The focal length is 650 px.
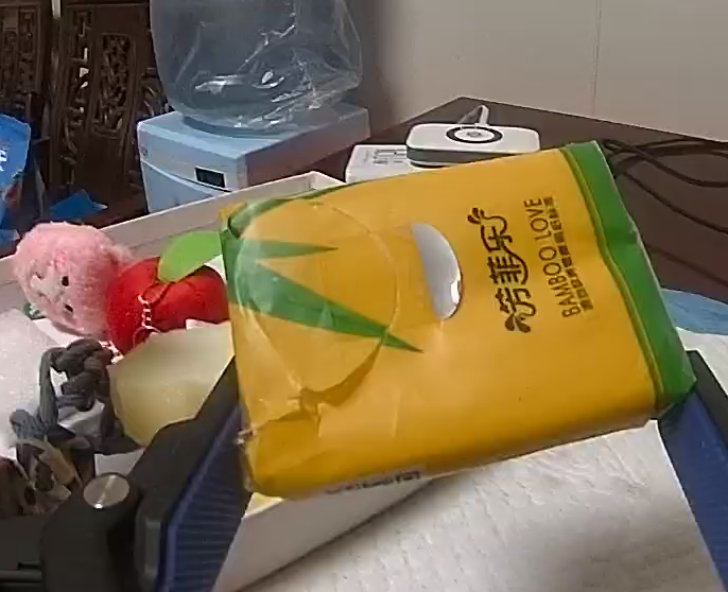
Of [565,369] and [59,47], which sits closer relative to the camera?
[565,369]

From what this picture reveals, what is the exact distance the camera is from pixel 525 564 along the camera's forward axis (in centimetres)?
22.3

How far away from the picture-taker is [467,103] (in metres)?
0.776

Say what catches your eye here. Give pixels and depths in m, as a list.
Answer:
- pink plush (62, 266): 0.331 m
- red toy (168, 303): 0.309 m
- yellow tissue pack (444, 319): 0.104 m

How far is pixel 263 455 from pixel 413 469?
0.023 meters

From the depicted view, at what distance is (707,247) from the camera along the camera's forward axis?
0.422 m

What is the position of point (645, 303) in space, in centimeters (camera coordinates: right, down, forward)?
(4.6, 0.2, 10.1)

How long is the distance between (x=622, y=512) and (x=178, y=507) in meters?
0.206

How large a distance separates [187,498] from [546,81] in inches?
30.74

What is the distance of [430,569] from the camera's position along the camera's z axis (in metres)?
0.226

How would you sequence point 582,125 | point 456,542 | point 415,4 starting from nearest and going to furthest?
1. point 456,542
2. point 582,125
3. point 415,4

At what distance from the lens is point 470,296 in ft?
0.343

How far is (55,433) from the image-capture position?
27.3 cm

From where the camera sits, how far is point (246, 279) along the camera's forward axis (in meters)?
0.110

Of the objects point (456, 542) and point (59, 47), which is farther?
point (59, 47)

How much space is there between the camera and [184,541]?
0.267 feet

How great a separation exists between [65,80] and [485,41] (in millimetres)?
1054

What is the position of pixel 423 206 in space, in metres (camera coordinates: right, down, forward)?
(0.010, -0.015, 0.111)
